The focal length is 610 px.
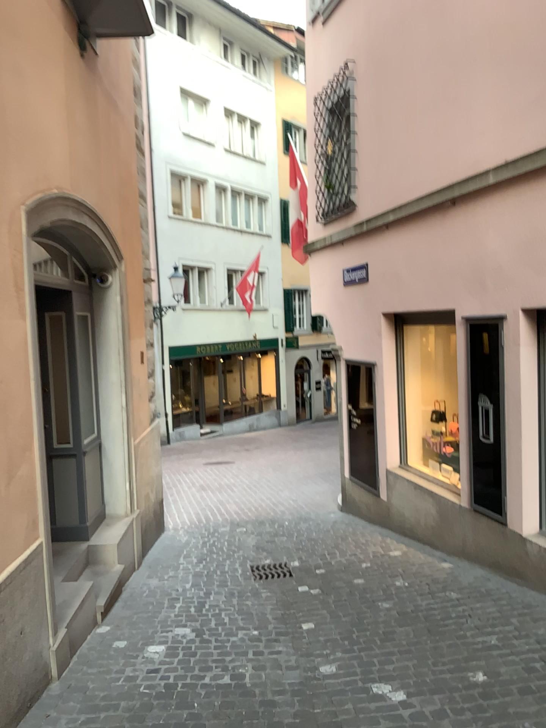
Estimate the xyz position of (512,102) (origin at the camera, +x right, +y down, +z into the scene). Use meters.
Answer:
(1.75, -1.91, 4.48)

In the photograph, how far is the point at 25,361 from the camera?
3213 mm

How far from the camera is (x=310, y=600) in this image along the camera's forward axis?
181 inches

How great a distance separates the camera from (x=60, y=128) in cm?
402

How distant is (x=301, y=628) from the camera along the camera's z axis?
13.4 ft

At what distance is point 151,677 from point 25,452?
146 cm

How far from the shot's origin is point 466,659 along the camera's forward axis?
3.47m

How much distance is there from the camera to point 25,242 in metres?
3.20

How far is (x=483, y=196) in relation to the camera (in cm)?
478

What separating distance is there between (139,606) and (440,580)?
2353mm

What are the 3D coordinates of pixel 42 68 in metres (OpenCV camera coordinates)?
(-1.42, -1.80, 3.73)

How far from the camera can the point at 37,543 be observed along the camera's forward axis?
322cm

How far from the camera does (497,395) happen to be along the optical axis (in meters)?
4.79

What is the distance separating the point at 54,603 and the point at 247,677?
4.01 ft

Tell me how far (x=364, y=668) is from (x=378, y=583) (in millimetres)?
1459

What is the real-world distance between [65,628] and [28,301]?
6.63 ft

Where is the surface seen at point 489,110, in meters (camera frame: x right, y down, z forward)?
(1.65, -1.93, 4.68)
